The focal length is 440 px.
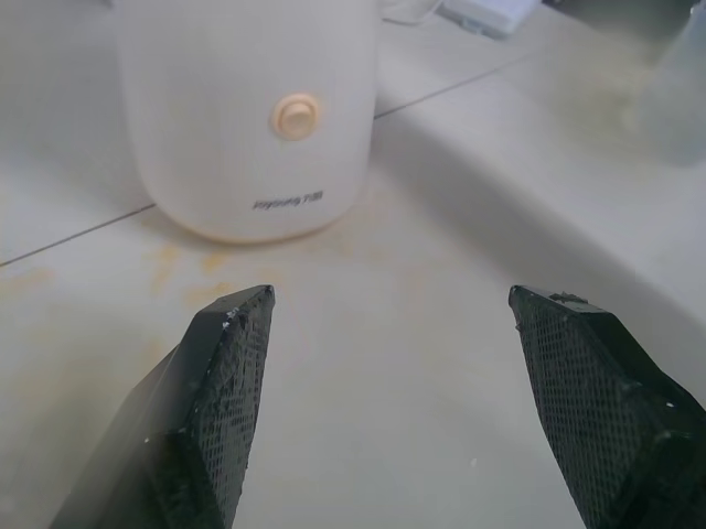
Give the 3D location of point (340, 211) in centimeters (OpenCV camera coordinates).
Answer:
(-0.7, -3.2, 25.2)

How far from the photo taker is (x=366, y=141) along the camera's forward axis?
0.240 metres

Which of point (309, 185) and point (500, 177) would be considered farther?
point (500, 177)

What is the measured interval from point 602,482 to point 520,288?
43 mm

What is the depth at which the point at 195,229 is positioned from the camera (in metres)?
0.228

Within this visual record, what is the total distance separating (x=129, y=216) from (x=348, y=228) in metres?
0.123

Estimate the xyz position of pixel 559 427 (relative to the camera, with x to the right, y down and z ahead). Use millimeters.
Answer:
(38, 30, 80)

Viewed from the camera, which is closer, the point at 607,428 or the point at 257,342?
the point at 607,428

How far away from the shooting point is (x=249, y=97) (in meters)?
0.180

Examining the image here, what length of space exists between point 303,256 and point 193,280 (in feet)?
0.194

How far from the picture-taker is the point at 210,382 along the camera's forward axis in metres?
0.061

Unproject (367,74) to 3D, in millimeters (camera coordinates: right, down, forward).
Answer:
(7, -92, 208)

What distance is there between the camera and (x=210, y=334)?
7.1 centimetres

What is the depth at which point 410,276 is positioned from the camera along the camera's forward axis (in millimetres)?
246

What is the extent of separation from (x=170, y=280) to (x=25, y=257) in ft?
0.229

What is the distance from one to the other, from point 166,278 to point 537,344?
18.5cm

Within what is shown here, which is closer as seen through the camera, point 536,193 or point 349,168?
point 349,168

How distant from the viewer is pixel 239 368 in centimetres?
7.5

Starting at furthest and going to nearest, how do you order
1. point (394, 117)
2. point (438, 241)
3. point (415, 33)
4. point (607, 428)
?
point (415, 33) > point (394, 117) > point (438, 241) > point (607, 428)

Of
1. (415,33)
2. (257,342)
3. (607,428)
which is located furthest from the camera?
(415,33)

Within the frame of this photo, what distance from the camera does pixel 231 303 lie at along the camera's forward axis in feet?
0.278

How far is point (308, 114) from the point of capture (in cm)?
19.3
